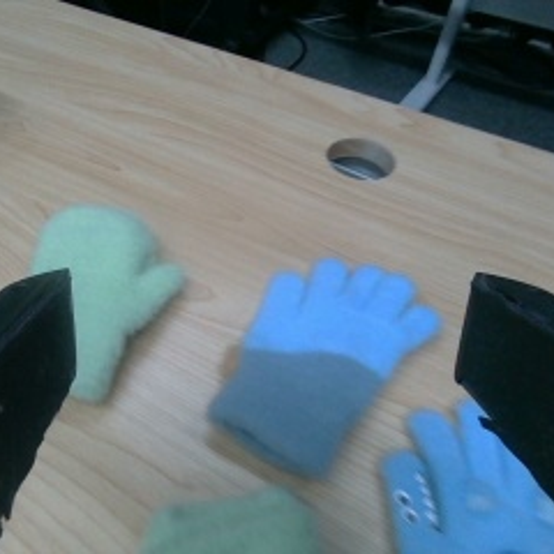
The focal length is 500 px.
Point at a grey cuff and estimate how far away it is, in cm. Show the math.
Position in the image: (294, 400)
Opposite edges: (239, 367), (347, 433)
Size in the image = √((347 − 239)² + (433 − 367)²) = 127 px
Actual size ≈ 5.6 cm
Distance = focal length × actual size / size in the image = 500 × 5.6 / 127 = 22.0 cm
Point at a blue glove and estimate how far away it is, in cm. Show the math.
Position in the image: (338, 328)
Opposite edges: (260, 310), (372, 398)
Size in the image = √((372 − 260)² + (398 − 310)²) = 142 px
Actual size ≈ 7.3 cm
Distance = focal length × actual size / size in the image = 500 × 7.3 / 142 = 25.7 cm
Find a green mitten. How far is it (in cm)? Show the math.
Position in the image: (255, 525)
Opposite edges: (153, 520), (312, 520)
Size in the image = 312 − 153 = 159 px
Actual size ≈ 6.0 cm
Distance = focal length × actual size / size in the image = 500 × 6.0 / 159 = 18.9 cm
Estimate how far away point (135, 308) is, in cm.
25.4
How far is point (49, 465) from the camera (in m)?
0.221
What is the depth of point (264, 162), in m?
0.362
